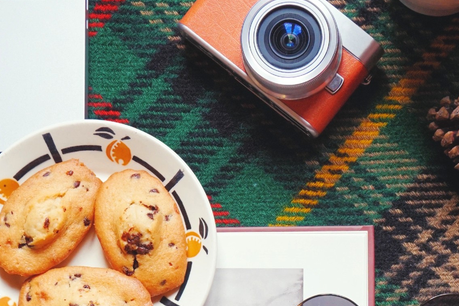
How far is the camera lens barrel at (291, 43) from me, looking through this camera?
It's 24.0 in away.
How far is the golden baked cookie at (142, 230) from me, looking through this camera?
It's 23.1 in away.
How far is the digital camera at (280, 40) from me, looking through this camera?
It's 24.0 in away.
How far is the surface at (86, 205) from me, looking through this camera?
It's 23.7 in away.
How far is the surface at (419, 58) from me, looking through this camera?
It's 25.6 in away.
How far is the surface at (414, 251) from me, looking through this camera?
It's 25.2 in away.
